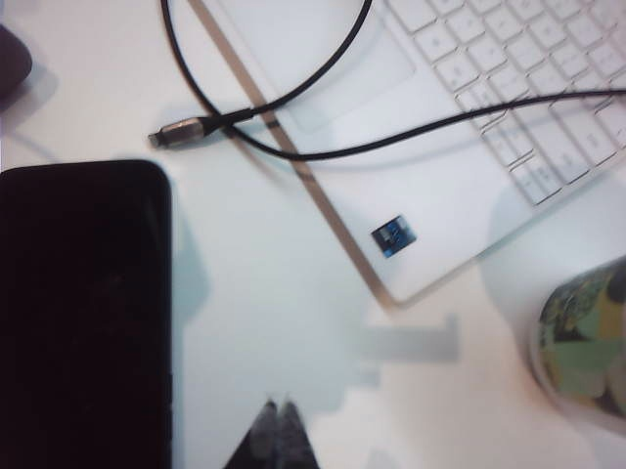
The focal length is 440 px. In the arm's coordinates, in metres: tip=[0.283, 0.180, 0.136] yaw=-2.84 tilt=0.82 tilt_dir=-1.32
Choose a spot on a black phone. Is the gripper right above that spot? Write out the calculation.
Black phone: at (82, 317)
Where the gripper would land: (285, 380)
Error right in the image: about -0.087 m
Error up in the image: about 0.025 m
Image right, in the arm's axes = (cos(yaw), sin(yaw)) = (cos(-2.84), sin(-2.84)) = (-0.955, -0.297)
Image up, in the arm's axes = (-sin(yaw), cos(yaw)) = (0.297, -0.955)
Move = error right * image right + error up * image up = -0.087 * (-0.955, -0.297) + 0.025 * (0.297, -0.955) = (0.091, 0.002) m
Target = tip + move = (0.283, 0.180) + (0.091, 0.002) = (0.374, 0.182) m
Distance to move = sqrt(0.091^2 + 0.002^2) = 0.091 m
Lined up (within 0.02 m)? 0.091 >= 0.02, so no
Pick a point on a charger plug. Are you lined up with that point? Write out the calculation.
Charger plug: at (181, 131)
Where the gripper would land: (285, 380)
Error right in the image: about -0.054 m
Error up in the image: about 0.113 m
Image right, in the arm's axes = (cos(yaw), sin(yaw)) = (cos(-2.84), sin(-2.84)) = (-0.955, -0.297)
Image up, in the arm's axes = (-sin(yaw), cos(yaw)) = (0.297, -0.955)
Move = error right * image right + error up * image up = -0.054 * (-0.955, -0.297) + 0.113 * (0.297, -0.955) = (0.085, -0.092) m
Target = tip + move = (0.283, 0.180) + (0.085, -0.092) = (0.368, 0.088) m
Distance to move = sqrt(0.085^2 + (-0.092)^2) = 0.125 m
Lined up (within 0.02 m)? 0.125 >= 0.02, so no
